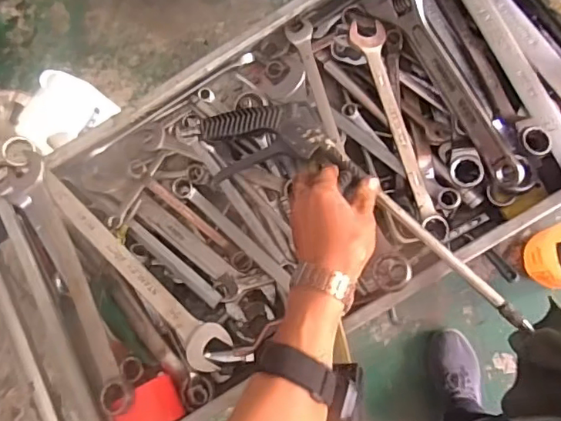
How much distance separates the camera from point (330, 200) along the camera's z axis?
18.52 inches

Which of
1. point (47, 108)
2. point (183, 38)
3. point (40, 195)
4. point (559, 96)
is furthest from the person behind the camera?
point (183, 38)

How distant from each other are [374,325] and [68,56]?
1.082 metres

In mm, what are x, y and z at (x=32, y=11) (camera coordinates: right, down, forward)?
(-704, -568, 1480)

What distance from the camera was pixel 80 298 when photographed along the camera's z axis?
0.560 meters

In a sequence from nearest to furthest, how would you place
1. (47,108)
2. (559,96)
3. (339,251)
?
(339,251) < (559,96) < (47,108)

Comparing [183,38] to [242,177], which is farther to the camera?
[183,38]

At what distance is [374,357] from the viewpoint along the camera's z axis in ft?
3.902

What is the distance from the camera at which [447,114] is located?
1.797ft

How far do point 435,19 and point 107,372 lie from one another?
49.5cm

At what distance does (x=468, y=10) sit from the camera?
0.546 metres

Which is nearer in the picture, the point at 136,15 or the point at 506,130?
the point at 506,130

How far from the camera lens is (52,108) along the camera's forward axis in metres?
1.148

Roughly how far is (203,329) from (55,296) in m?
0.162

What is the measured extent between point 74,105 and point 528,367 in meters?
1.016

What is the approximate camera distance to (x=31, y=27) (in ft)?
4.857

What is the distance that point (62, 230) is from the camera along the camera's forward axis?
22.78 inches

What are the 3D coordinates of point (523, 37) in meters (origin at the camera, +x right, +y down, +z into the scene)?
(0.246, -0.176, 0.532)

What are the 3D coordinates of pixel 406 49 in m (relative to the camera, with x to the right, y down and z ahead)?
(0.137, -0.175, 0.571)

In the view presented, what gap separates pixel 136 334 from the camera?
22.50 inches

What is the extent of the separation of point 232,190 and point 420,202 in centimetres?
20.5

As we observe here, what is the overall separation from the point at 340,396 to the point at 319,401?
2.6cm

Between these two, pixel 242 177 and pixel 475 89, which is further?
pixel 242 177
